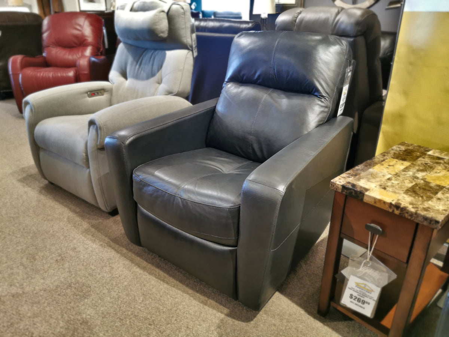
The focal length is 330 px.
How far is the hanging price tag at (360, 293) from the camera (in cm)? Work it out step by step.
Edges: (343, 290), (376, 305)
Real span ~ 11.3 cm
Span in the image = sqrt((376 - 343)**2 + (305 - 290)**2) = 36 px
Depth = focal length * real span / span in the image = 330 * 11.3 / 36 = 103.6 cm
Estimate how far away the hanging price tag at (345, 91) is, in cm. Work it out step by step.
Edges: (352, 59), (337, 117)
Real span ~ 26.4 cm
Span in the image = sqrt((352 - 337)**2 + (117 - 59)**2) = 60 px
Depth = focal length * real span / span in the image = 330 * 26.4 / 60 = 145.2 cm
